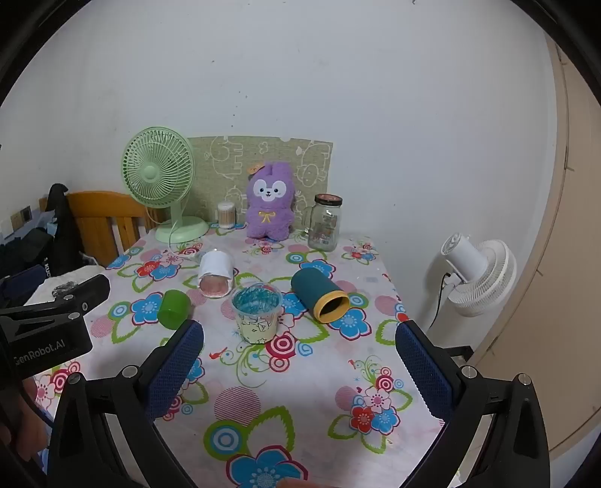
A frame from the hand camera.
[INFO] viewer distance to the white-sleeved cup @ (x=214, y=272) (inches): 15
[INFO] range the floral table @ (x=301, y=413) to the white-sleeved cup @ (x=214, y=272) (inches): 11
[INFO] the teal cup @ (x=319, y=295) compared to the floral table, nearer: floral table
